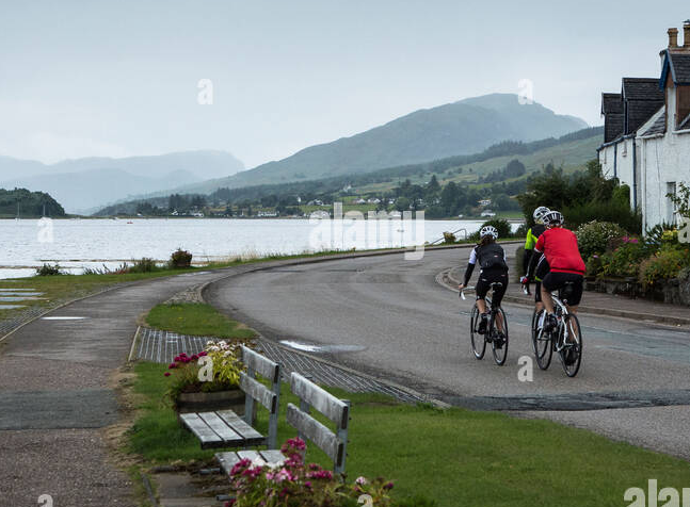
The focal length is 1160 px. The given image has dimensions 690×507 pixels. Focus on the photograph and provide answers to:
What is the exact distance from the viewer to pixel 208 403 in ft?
38.4

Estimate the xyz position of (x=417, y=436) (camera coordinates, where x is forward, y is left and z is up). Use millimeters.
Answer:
(11168, -701, -1769)

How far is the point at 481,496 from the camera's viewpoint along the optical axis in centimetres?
871

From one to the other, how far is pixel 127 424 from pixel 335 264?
3976 cm

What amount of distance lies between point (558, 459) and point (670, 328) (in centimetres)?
1448

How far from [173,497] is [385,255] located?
2041 inches

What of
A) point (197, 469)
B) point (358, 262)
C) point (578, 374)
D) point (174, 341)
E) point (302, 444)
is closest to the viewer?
point (302, 444)

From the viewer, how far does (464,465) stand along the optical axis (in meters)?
9.80

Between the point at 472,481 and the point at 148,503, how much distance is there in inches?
101

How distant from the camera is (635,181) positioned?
43317mm

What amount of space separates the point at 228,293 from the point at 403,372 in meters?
18.0

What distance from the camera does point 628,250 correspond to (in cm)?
3151

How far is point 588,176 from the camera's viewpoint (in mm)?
51933

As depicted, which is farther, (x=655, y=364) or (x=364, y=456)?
(x=655, y=364)

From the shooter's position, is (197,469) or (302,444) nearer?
(302,444)

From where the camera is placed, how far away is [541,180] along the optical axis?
4847 centimetres

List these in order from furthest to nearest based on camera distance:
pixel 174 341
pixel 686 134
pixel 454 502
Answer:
1. pixel 686 134
2. pixel 174 341
3. pixel 454 502

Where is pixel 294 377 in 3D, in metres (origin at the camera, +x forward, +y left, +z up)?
(8.32, 0.36, -0.89)

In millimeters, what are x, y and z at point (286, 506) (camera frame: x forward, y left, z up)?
(5810, 294, -1273)

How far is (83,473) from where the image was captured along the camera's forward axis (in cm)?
1024

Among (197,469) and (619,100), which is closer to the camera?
(197,469)

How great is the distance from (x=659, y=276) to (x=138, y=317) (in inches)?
505

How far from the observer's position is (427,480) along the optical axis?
30.3 ft
